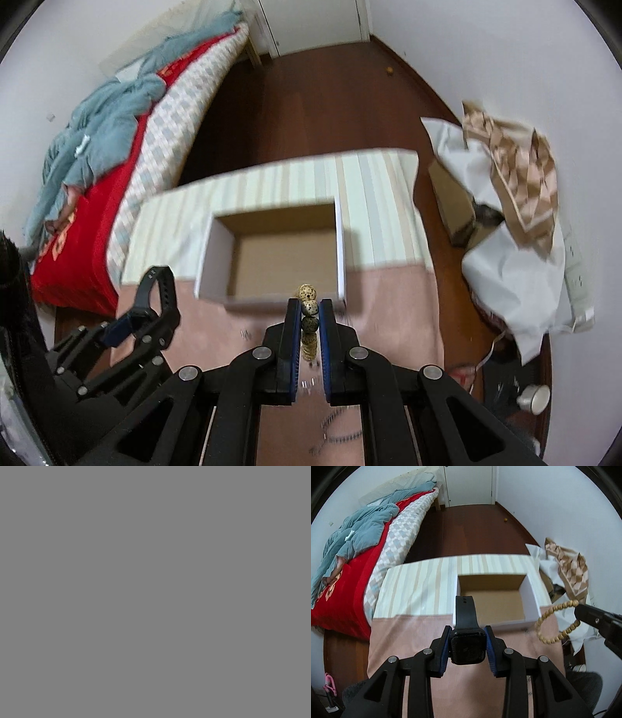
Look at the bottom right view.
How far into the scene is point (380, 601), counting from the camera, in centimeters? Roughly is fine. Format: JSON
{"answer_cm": 33}

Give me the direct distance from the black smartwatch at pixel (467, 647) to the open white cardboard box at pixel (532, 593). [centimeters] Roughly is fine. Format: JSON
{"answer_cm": 21}

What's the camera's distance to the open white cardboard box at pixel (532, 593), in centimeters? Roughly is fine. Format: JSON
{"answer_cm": 24}

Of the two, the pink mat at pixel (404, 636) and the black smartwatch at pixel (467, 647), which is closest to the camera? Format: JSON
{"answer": "black smartwatch"}

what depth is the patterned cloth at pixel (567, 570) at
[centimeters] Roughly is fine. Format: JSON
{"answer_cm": 59}

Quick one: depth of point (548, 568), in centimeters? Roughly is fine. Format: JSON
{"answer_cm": 64}

